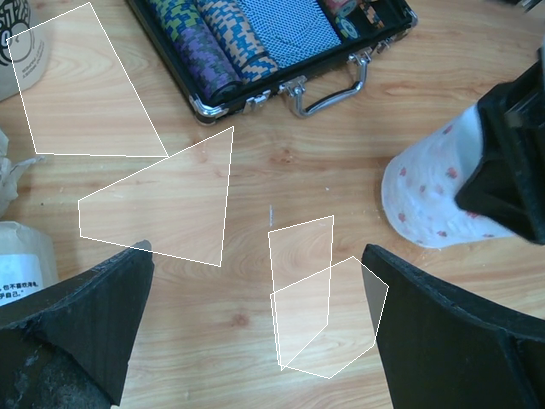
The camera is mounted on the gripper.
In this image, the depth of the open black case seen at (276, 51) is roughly 38.8 cm.
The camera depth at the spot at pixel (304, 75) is 38.1 cm.
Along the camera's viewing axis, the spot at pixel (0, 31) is 26.3 cm out.
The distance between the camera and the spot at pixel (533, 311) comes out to 43.4 cm.
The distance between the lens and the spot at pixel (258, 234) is 36.0 cm.
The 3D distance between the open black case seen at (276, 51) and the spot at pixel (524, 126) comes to 26.6 cm.
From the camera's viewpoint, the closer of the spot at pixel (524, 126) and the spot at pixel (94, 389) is the spot at pixel (94, 389).
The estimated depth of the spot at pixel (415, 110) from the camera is 45.8 cm.
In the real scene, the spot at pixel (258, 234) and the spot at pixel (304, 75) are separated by 17.0 cm, point to point.
